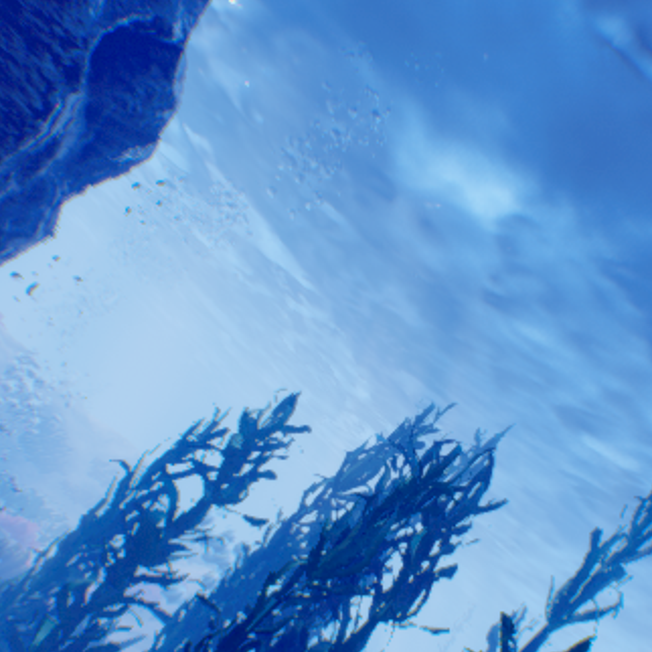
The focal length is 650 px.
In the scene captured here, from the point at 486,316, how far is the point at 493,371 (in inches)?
103

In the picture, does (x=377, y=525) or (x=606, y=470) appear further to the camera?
(x=606, y=470)

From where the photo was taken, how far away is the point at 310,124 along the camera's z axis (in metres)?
17.8

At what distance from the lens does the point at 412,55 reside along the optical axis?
12.9 m

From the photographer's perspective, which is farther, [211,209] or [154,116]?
[211,209]

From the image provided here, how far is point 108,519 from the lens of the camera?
27.8 feet

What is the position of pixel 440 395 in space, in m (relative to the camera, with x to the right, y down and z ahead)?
(4.38, 2.73, 24.09)

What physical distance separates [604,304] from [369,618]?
9613 mm

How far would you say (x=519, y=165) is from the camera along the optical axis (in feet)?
40.9

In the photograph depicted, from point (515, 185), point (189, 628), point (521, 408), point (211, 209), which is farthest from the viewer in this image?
point (211, 209)

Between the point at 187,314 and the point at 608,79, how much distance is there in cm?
5070

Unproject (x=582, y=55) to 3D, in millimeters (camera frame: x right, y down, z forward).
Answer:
(3752, -3787, 9927)

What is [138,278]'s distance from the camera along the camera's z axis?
64.2 m

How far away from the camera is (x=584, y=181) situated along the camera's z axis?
11400mm

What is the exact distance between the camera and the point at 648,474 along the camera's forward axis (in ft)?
52.5

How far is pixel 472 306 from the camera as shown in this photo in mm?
17470

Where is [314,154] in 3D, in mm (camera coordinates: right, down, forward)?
(-174, -4377, 18742)

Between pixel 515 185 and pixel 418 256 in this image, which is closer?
pixel 515 185

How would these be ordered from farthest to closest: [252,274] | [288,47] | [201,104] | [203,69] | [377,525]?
[252,274] → [201,104] → [203,69] → [288,47] → [377,525]

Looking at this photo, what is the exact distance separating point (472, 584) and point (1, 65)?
50094mm

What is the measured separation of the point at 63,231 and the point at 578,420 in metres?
77.7

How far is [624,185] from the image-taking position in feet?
35.2

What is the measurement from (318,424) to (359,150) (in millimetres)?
33675
